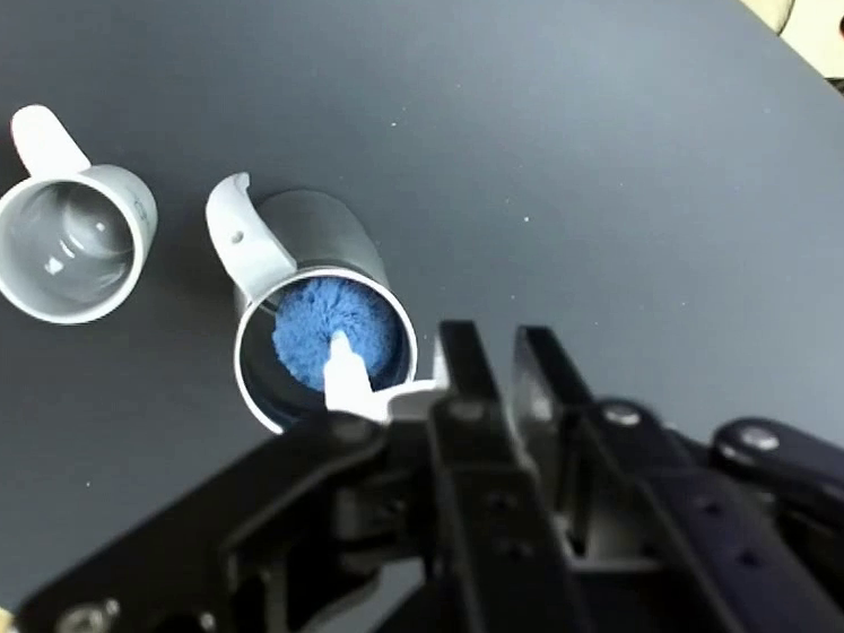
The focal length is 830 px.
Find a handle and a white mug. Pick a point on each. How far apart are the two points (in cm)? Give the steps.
Handle: pixel (52, 156), depth ~ 47.0 cm
White mug: pixel (71, 220), depth ~ 57.1 cm
Gap across the image ~ 3.6 cm
Depth gap = 57.1 - 47.0 = 10.1 cm
Distance = sqrt(gap across the image**2 + depth gap**2) = sqrt(3.6**2 + 10.1**2) = 10.7 cm
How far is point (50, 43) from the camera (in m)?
0.551
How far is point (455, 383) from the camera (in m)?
0.143
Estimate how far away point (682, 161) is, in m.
0.612
